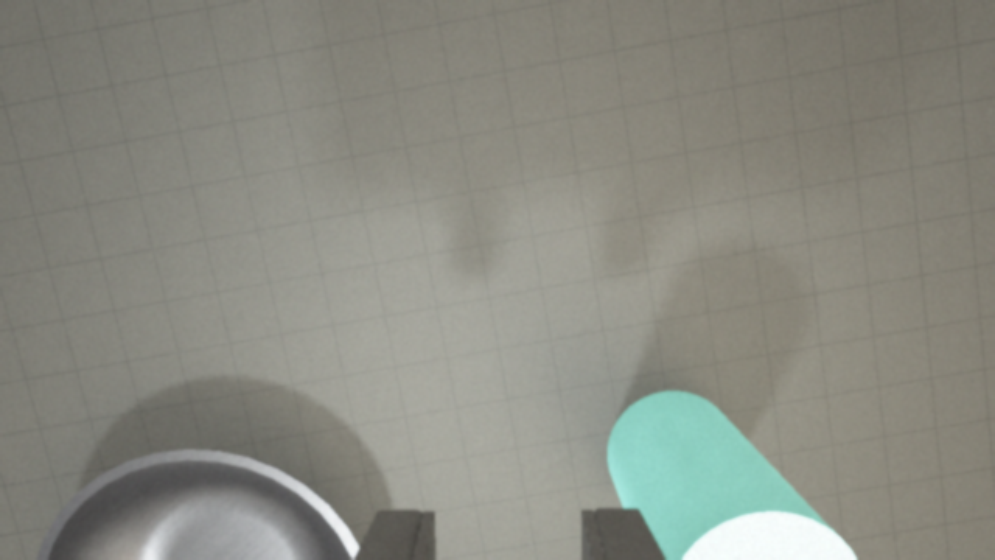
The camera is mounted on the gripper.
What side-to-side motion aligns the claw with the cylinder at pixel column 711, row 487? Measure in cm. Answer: 4 cm right.
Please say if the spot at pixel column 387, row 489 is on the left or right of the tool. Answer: Left.
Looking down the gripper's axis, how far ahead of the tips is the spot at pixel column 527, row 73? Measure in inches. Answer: 3 in.
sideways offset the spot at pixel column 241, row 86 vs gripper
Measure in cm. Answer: 8 cm left.
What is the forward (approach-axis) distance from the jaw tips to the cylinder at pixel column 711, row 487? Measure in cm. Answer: 2 cm.
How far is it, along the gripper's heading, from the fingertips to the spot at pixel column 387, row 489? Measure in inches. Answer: 3 in.
